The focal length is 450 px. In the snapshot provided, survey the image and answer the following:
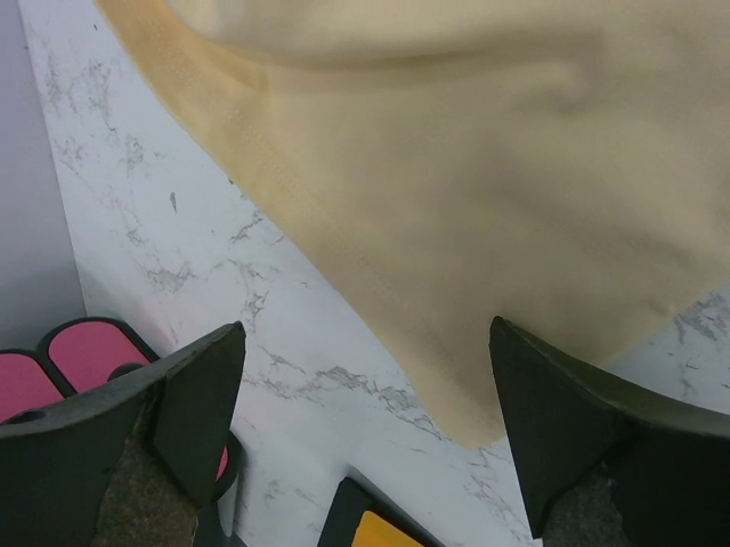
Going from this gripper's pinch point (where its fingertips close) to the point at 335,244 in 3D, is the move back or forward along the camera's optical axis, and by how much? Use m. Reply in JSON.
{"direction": "forward", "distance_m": 0.037}

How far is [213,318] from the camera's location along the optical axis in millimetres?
274

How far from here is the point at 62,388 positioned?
30.8 cm

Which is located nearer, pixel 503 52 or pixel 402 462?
pixel 503 52

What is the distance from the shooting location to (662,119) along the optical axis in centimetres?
10.5

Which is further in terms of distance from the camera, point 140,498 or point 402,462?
point 402,462

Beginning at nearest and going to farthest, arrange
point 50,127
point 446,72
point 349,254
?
point 446,72 < point 349,254 < point 50,127

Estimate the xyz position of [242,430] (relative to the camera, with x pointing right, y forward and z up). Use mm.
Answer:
(-88, 304, -106)

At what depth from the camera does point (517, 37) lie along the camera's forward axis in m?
0.118

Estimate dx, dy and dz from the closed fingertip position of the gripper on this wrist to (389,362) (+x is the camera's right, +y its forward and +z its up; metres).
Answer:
(0.009, 0.042, -0.019)

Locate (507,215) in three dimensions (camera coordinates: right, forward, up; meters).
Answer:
(0.041, 0.137, 0.018)

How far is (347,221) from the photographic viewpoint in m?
0.179

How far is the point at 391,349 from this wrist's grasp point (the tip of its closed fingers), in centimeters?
4.2

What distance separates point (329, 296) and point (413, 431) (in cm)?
7.0

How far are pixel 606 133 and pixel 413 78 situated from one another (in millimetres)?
60

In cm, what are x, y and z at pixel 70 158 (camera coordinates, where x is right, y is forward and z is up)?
(-22.5, 33.0, 8.7)

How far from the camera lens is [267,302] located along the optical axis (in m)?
0.233

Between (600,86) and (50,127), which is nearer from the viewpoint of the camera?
(600,86)

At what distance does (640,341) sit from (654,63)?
2.84 inches

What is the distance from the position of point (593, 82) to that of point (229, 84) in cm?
14.1

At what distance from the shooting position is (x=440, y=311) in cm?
16.5

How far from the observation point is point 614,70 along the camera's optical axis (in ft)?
0.352

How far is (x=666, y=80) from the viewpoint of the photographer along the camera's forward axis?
0.334 ft

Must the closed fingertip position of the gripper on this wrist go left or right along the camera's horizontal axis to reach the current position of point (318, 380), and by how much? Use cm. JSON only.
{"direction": "left", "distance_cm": 2.5}

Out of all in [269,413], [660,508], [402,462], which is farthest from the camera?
[269,413]

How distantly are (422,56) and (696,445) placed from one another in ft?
0.399

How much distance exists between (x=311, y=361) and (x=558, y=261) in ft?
0.446
